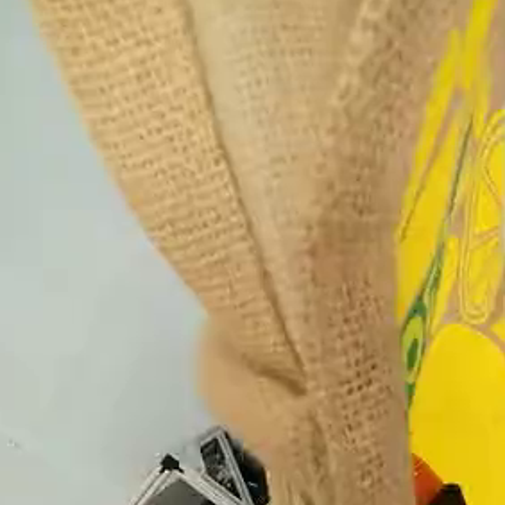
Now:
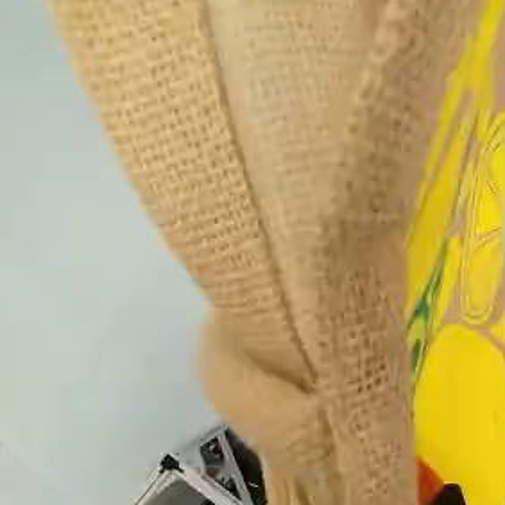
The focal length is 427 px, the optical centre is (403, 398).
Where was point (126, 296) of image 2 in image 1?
[105, 267]
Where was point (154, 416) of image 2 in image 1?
[159, 384]
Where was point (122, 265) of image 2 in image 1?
[95, 237]
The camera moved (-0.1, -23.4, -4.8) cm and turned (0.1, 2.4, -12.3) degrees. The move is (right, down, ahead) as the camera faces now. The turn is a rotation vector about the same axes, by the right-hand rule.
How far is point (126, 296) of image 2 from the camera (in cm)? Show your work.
In image 1: (105, 267)
Lens distortion: small
Corrected for the turn = (105, 267) rotated by (-0.1, -2.4, 12.3) degrees = (114, 200)
Shift in y = 200 - 296 = -96 px
Pixels from centre = 200 - 398 = -198 px
Depth = (focal length * move down - pixels from centre * move ahead) / shift = (427 * (-23.4) - (-198) * (-4.8)) / (-96) = (-9991.8 - 950.4) / (-96) = -10942.2 / (-96) = 114.0 cm
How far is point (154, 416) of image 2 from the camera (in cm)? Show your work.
In image 1: (159, 384)
Lens distortion: small
Corrected for the turn = (159, 384) rotated by (-0.1, -2.4, 12.3) degrees = (144, 330)
Shift in y = 330 - 416 = -86 px
Pixels from centre = 330 - 398 = -68 px
Depth = (focal length * move down - pixels from centre * move ahead) / shift = (427 * (-23.4) - (-68) * (-4.8)) / (-86) = (-9991.8 - 326.4) / (-86) = -10318.2 / (-86) = 120.0 cm
